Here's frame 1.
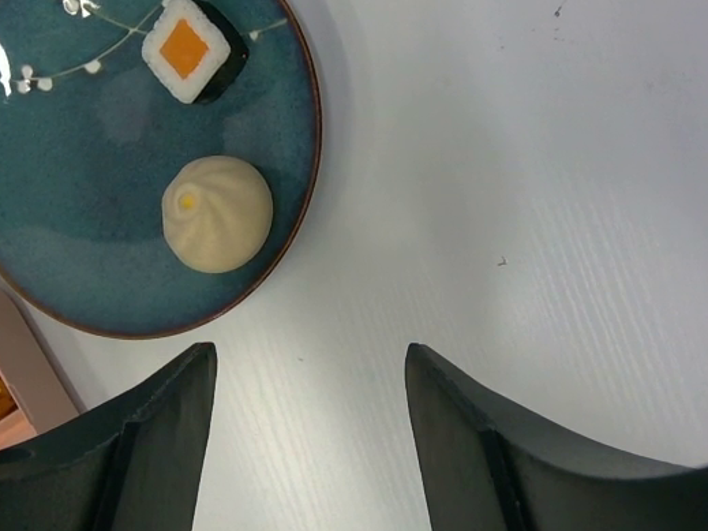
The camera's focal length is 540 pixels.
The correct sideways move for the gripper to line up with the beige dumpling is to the left.
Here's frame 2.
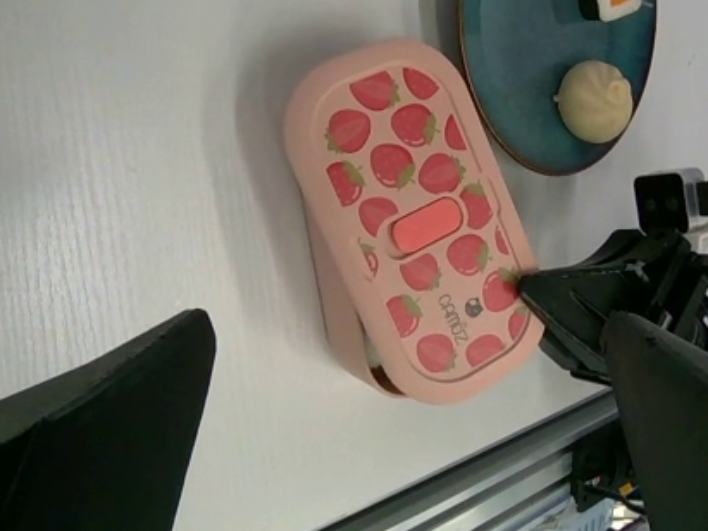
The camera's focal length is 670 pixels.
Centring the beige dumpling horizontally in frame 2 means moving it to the left.
